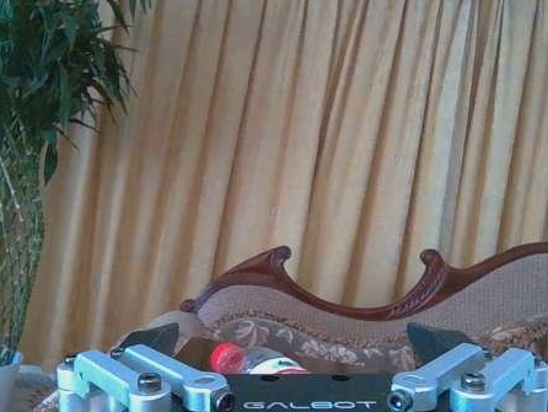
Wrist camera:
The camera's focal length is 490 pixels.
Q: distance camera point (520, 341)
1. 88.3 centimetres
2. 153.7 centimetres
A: 2.
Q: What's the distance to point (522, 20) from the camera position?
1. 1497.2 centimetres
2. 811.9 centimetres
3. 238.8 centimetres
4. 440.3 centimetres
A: 3.
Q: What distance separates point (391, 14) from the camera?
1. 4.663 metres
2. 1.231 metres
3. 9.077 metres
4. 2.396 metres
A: 4.
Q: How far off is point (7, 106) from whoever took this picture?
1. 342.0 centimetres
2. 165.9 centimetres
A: 2.
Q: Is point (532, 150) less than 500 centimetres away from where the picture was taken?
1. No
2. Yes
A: 2.
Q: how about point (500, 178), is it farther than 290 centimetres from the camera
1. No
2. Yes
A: 1.
